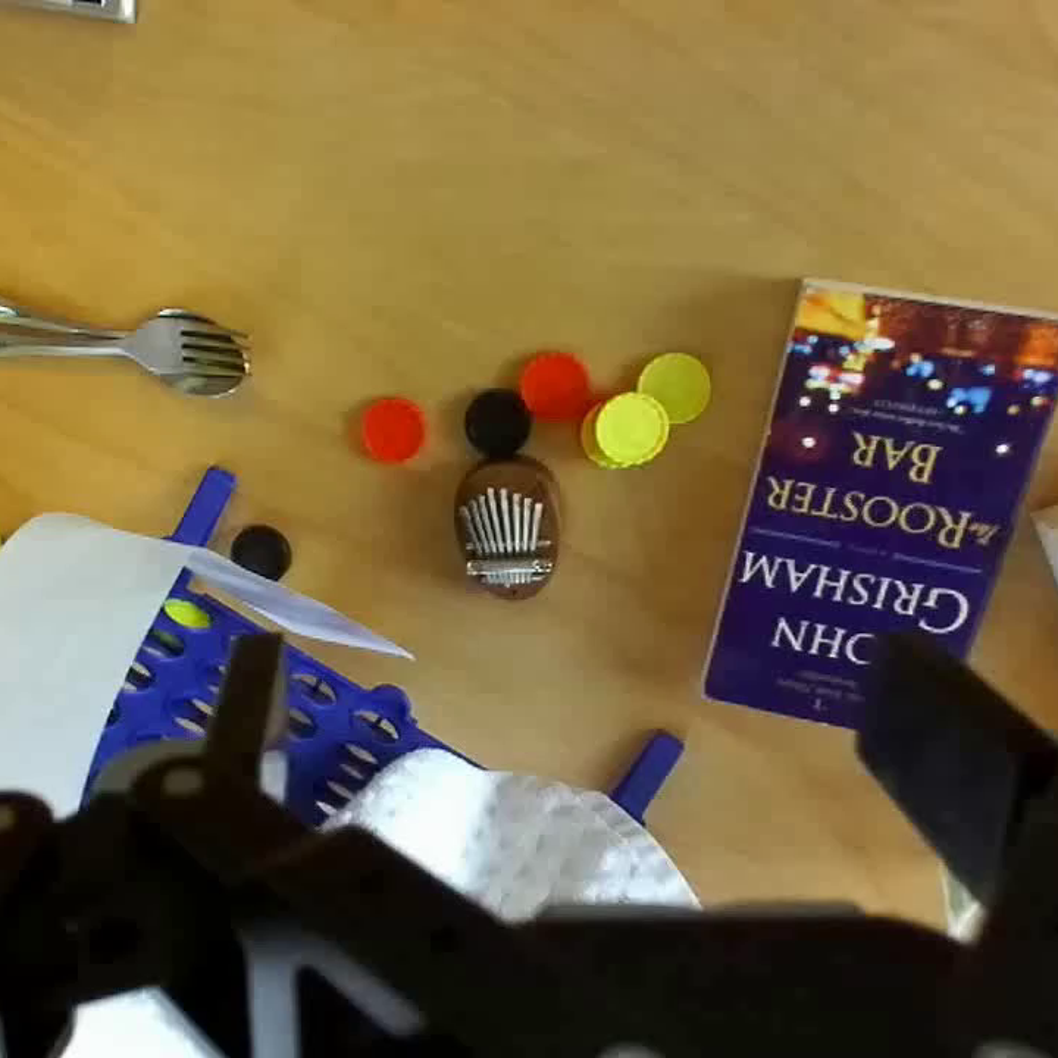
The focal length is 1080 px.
1. If a vertical line is drawn on the image halfway between the thumb piano and the purple book, is the thumb piano to its right or left?
Left.
2. Going left to right through the image, is the purple book the first of the thumb piano and the purple book you would count?
No.
